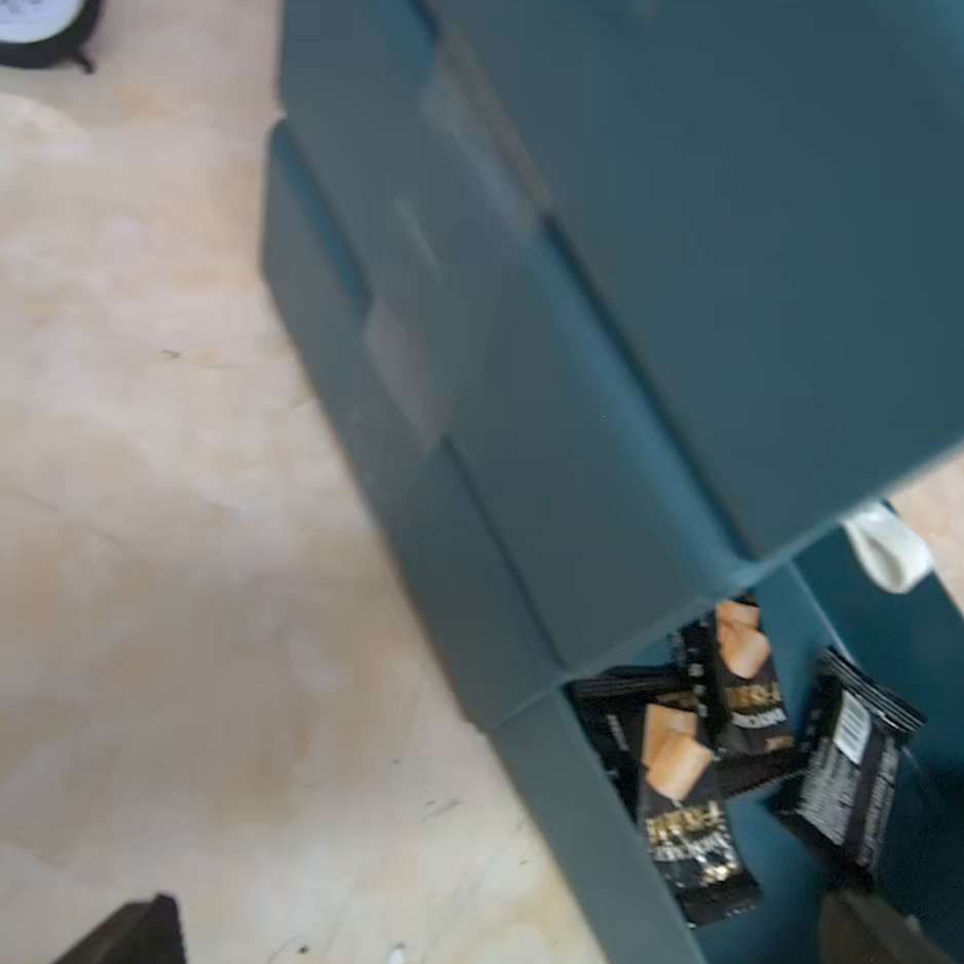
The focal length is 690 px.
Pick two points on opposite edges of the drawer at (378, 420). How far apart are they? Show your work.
Real span ≈ 19.4 cm
Opposite edges: (267, 197), (519, 705)
Span in pixels = √((519 - 267)² + (705 - 197)²) = 567 px
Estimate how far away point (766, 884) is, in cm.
27.2
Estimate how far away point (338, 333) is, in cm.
23.7
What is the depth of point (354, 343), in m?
0.23
